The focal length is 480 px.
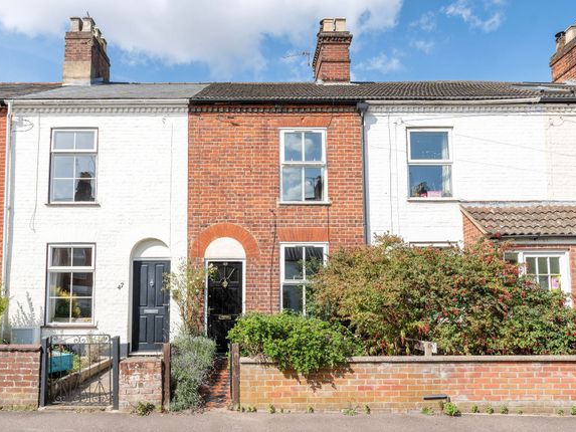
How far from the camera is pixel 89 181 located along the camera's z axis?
1136 centimetres

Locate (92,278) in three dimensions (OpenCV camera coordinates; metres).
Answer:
(-4.46, 1.44, 10.96)

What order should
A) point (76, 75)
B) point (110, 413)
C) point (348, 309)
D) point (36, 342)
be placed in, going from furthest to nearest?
point (76, 75)
point (36, 342)
point (348, 309)
point (110, 413)

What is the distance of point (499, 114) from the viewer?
12021mm

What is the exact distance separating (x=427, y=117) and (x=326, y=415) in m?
7.83

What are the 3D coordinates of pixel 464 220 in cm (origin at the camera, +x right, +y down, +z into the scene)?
(410, 10, 1131)

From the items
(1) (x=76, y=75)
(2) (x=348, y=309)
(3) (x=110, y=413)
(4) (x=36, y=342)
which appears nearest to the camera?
(3) (x=110, y=413)

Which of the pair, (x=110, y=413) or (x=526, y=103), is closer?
(x=110, y=413)

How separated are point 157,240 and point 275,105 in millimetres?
4237

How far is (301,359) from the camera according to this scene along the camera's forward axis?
6.88 metres

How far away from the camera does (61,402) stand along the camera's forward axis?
23.6 feet

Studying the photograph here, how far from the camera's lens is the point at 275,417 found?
6775mm

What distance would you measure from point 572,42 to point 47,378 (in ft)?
55.8

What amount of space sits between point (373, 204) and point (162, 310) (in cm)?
550

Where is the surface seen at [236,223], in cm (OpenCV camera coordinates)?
(-118, 17, 1114)

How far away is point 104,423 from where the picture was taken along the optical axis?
651 cm

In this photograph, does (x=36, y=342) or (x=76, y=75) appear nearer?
(x=36, y=342)

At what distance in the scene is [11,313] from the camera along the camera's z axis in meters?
10.7

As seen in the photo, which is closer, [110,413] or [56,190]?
[110,413]

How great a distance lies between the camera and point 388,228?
11.4m

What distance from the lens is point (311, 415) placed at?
688 cm

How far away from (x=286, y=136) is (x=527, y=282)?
6.14 m

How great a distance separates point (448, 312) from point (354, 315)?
57.7 inches
